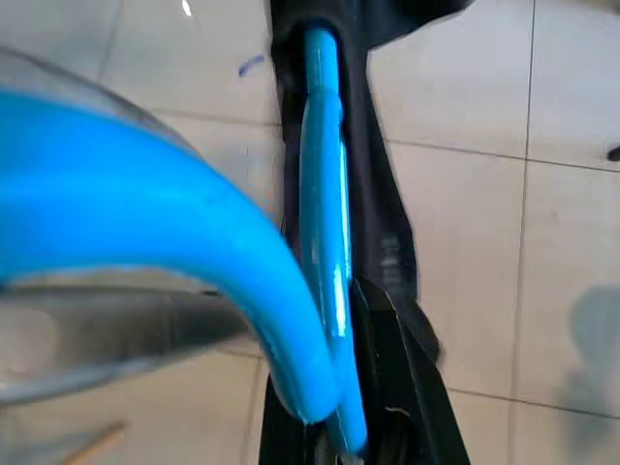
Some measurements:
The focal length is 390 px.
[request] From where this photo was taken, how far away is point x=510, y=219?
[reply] 90 cm
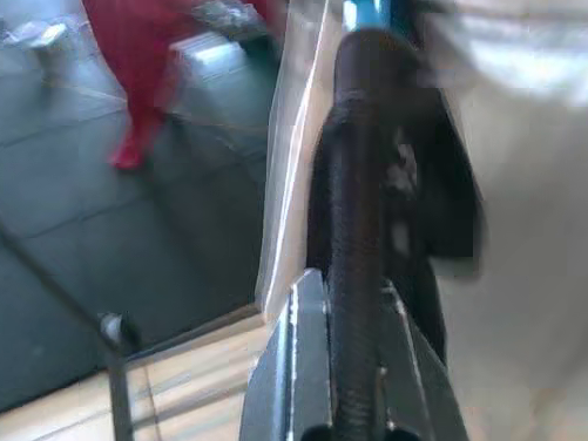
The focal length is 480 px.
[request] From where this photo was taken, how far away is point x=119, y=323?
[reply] 95 cm
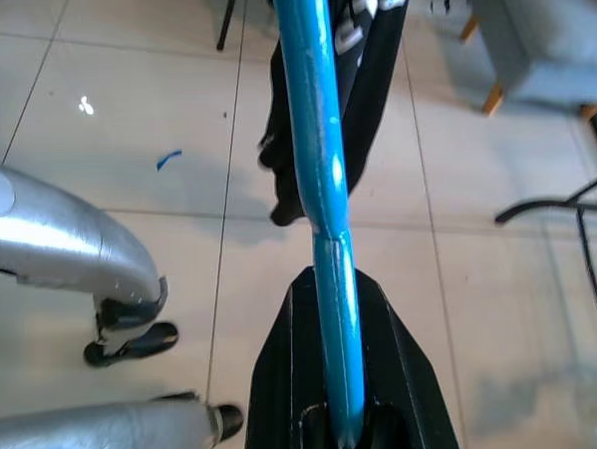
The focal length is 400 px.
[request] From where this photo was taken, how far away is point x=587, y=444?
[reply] 87 cm
